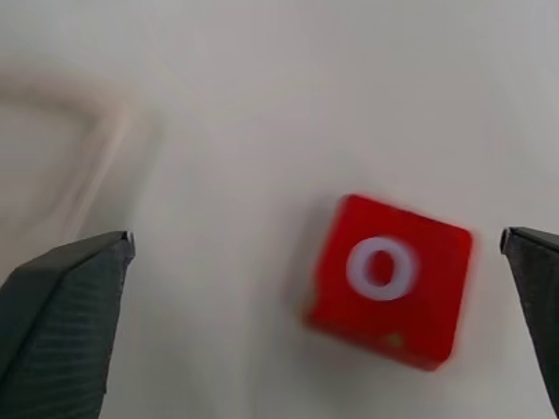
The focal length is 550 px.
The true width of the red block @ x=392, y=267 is 3.1 centimetres.
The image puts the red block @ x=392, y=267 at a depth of 11.9 centimetres.
